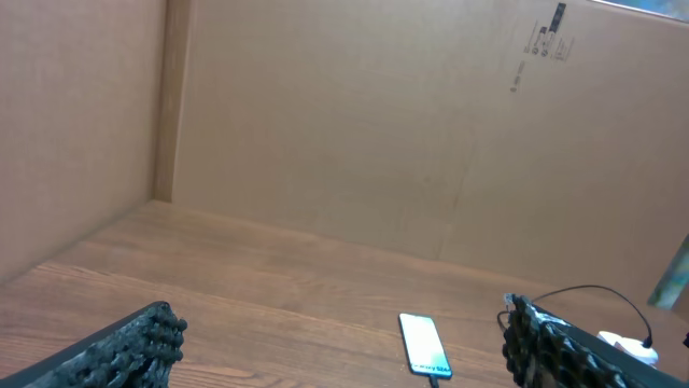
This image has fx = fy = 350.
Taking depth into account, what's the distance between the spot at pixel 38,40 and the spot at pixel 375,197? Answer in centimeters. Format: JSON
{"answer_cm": 78.3}
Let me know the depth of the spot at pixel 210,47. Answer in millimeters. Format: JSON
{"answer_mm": 913}
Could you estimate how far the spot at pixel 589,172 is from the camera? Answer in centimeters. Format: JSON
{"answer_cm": 96.6}
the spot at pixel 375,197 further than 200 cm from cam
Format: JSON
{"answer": false}
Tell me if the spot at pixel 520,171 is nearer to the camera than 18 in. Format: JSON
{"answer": false}
